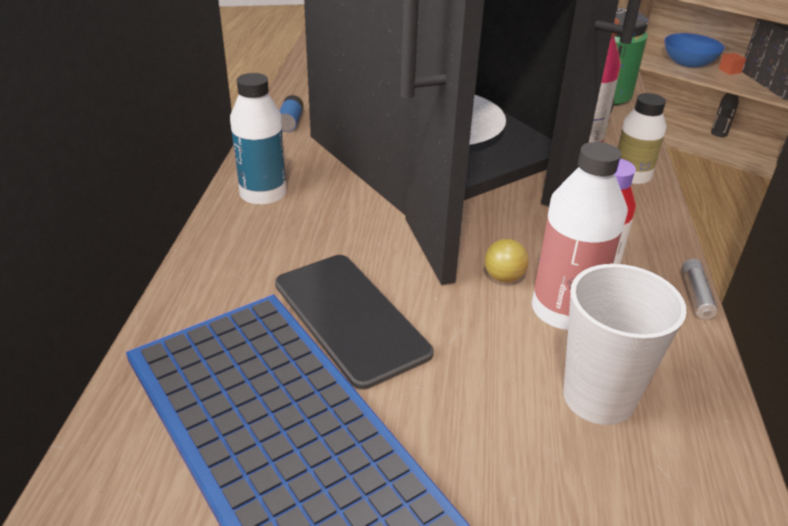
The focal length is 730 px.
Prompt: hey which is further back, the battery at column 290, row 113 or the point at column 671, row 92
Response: The point at column 671, row 92

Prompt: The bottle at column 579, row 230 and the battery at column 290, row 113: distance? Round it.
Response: 44 centimeters

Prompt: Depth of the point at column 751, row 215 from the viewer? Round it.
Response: 194 centimeters

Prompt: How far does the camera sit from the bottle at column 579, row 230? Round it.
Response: 57 centimeters

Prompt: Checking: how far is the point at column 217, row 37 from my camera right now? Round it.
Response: 129 centimeters

